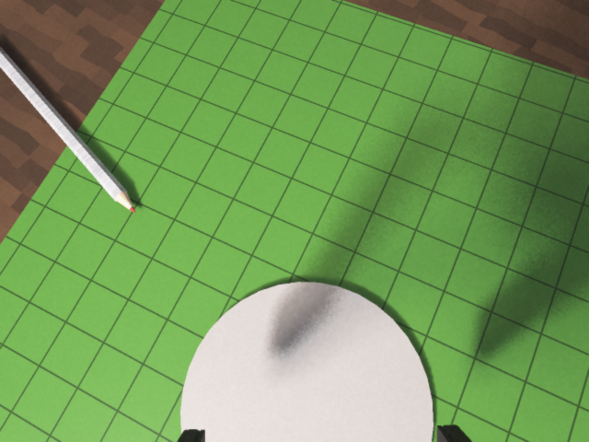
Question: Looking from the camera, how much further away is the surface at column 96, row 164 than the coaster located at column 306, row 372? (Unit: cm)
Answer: 3.6

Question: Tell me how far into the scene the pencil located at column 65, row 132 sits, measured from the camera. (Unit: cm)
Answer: 24.0

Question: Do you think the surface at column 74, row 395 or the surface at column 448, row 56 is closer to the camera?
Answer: surface at column 74, row 395

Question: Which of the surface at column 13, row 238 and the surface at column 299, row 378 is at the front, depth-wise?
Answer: surface at column 299, row 378

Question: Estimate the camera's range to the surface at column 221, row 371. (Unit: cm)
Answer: 20.0

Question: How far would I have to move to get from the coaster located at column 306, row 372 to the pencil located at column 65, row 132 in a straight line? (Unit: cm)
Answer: 17.0

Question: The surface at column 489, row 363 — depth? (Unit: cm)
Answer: 19.7

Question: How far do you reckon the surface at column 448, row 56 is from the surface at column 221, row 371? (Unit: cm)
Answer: 19.4

